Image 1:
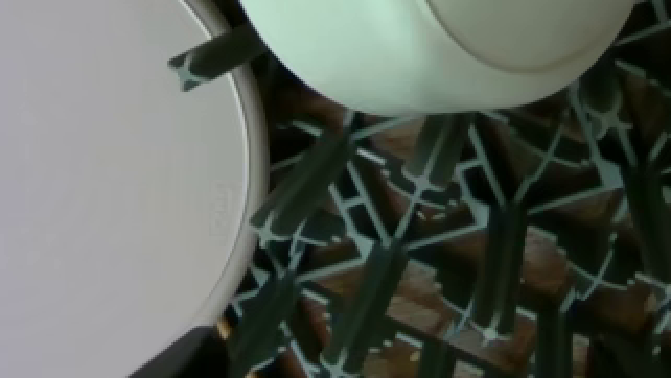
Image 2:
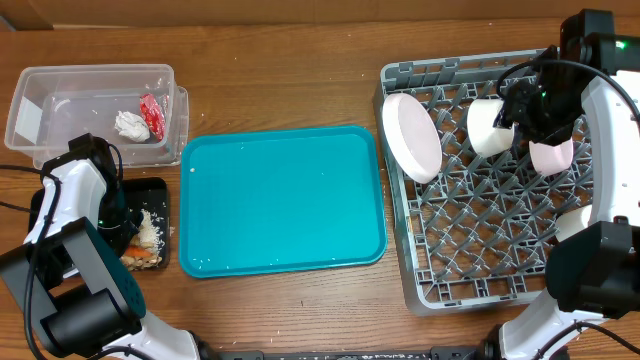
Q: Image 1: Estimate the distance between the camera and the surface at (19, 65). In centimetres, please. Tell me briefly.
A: It's about 21 cm away.
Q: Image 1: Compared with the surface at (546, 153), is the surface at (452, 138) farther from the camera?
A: no
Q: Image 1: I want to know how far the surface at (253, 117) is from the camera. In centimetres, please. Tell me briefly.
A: 24 cm.
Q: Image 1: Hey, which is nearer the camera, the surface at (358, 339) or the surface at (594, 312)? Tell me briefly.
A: The nearer one is the surface at (358, 339).
